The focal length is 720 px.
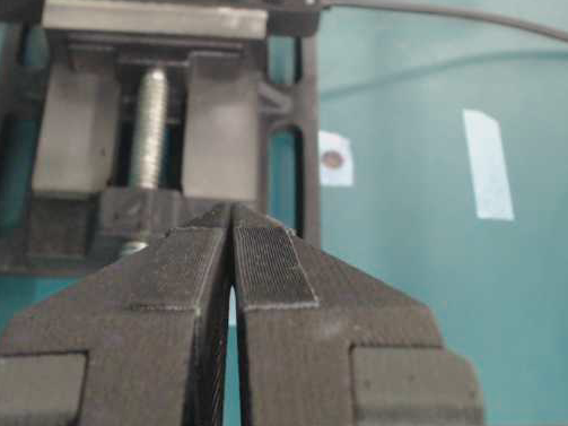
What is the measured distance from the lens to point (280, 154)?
0.349m

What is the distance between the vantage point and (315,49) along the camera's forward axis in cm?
37.3

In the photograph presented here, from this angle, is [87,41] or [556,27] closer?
[87,41]

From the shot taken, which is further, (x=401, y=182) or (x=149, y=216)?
(x=401, y=182)

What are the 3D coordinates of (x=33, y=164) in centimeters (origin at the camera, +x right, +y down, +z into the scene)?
(-11.8, -2.3, 33.2)

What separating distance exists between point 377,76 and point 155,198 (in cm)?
15.2

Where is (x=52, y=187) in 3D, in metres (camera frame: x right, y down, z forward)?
(-0.097, -0.011, 0.299)

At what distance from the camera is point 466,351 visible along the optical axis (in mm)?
320

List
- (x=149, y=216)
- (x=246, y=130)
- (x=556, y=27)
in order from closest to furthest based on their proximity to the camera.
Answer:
(x=149, y=216)
(x=246, y=130)
(x=556, y=27)

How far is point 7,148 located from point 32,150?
0.45 inches

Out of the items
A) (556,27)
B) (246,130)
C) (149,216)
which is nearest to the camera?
(149,216)

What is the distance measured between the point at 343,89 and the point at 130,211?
144 millimetres

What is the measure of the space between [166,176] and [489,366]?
6.56 inches

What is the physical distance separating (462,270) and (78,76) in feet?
0.648

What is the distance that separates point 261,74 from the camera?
34.1cm

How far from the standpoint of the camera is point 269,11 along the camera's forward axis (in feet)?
1.041

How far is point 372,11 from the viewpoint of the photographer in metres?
0.395

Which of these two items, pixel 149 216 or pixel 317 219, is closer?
pixel 149 216

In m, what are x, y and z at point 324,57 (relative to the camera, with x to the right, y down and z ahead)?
(0.021, -0.082, 0.378)

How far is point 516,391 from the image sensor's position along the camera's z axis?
315mm

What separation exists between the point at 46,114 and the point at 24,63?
57 millimetres

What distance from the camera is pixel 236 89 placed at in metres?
0.330

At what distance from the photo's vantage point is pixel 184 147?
31.5 centimetres
